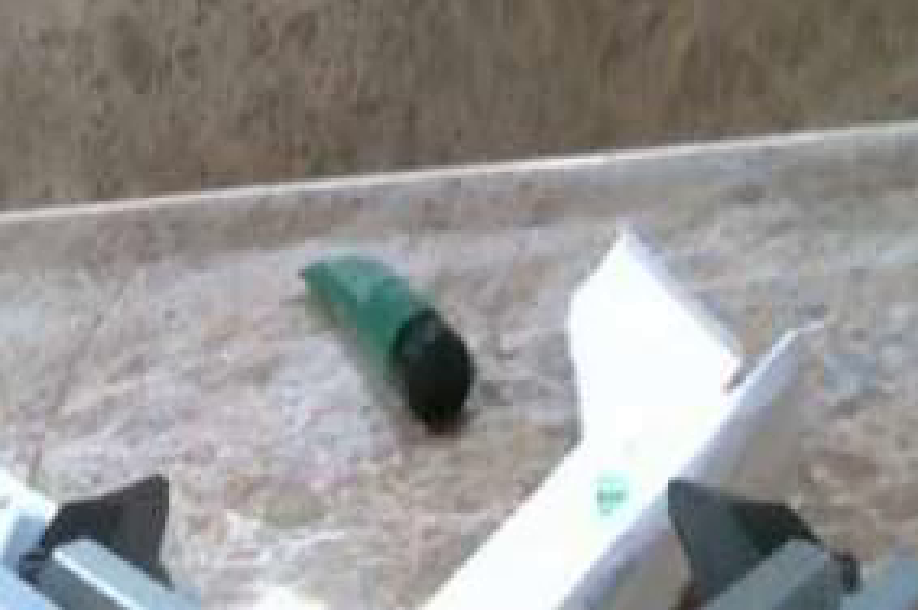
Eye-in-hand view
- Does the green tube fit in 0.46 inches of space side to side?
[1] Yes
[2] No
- [2]
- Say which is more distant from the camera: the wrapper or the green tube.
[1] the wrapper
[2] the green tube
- [2]
